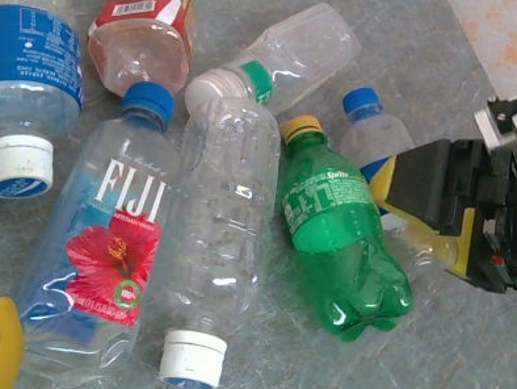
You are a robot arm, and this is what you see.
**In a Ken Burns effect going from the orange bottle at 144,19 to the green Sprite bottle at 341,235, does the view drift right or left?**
right

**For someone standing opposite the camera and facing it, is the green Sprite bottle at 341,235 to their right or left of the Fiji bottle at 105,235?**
left

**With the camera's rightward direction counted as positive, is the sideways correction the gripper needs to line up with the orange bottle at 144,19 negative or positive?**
negative

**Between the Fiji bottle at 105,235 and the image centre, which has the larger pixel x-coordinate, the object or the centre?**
the centre

